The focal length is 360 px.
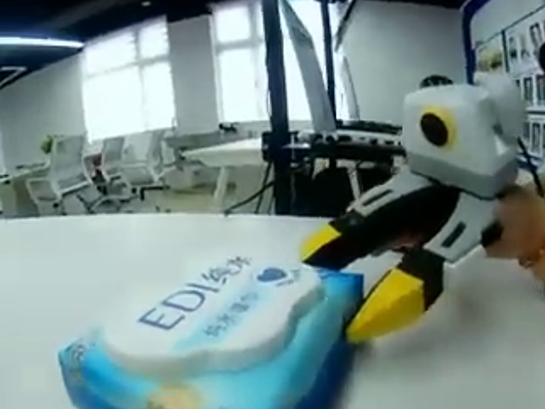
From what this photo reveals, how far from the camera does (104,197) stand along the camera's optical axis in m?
3.66

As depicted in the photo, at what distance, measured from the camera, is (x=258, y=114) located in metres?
4.35

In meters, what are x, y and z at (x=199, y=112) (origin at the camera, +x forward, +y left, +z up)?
(4.424, 0.883, 1.200)

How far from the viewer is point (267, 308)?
5.72 inches

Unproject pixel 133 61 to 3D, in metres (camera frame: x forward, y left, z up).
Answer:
(4.371, 1.768, 2.048)

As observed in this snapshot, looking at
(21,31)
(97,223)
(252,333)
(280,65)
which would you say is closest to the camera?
(252,333)

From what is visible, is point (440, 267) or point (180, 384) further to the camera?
point (440, 267)

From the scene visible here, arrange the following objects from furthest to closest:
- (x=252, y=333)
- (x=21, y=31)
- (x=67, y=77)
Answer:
(x=67, y=77) > (x=21, y=31) > (x=252, y=333)

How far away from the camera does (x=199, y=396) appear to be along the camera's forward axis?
0.10 metres

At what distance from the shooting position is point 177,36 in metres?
4.24

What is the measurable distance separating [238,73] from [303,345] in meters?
4.50

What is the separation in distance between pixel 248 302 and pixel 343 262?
111 millimetres

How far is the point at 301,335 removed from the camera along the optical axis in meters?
0.14

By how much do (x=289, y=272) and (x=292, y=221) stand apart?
0.924 ft

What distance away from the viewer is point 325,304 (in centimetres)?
16.7

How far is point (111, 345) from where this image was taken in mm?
119

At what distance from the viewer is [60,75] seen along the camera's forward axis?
4.50m

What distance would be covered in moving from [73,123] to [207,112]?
207.9 cm

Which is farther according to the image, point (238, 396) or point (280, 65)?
point (280, 65)

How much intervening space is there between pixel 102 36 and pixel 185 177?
2.53 metres

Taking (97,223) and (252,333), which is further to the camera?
(97,223)

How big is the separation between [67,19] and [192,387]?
188.60 inches

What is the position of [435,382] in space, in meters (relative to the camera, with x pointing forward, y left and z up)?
(0.160, -0.092, -0.088)
